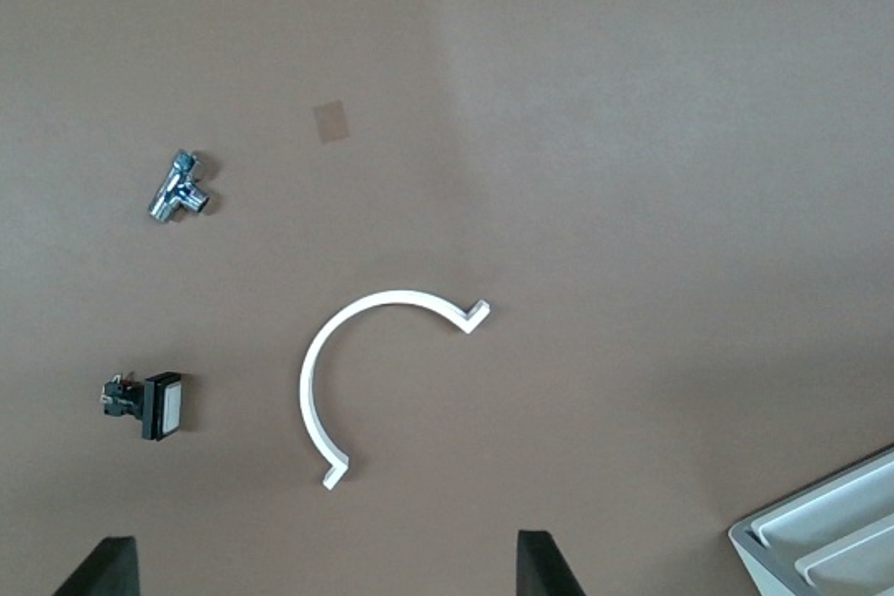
Moving forward 20 cm along where it's aimed, does the hand stay short of the white curved strip?
a: No b: Yes
Answer: b: Yes
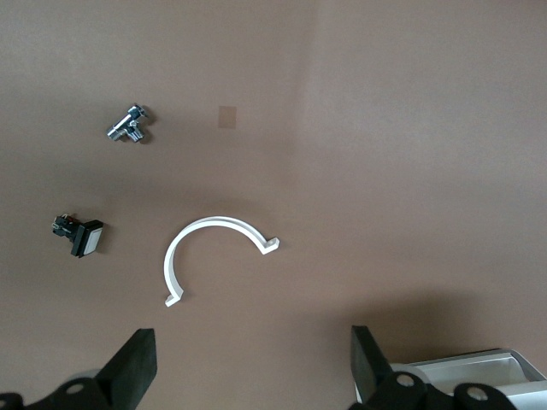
Moving forward 53 cm along where it's aimed, does the hand stay short of the white curved strip?
a: Yes b: No
Answer: b: No
